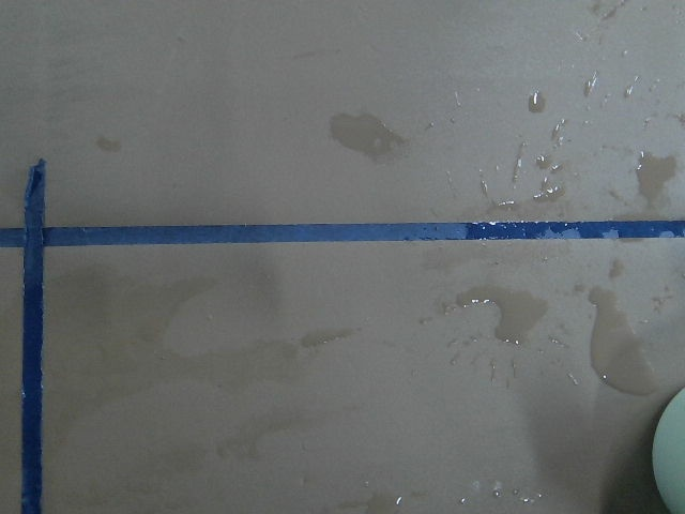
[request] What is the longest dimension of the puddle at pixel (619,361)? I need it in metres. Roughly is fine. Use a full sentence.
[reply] At its longest, the puddle at pixel (619,361) measures roughly 0.07 metres.
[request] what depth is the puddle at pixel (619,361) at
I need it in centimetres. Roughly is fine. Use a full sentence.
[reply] Seen from the camera, the puddle at pixel (619,361) lies at a depth of 29 centimetres.
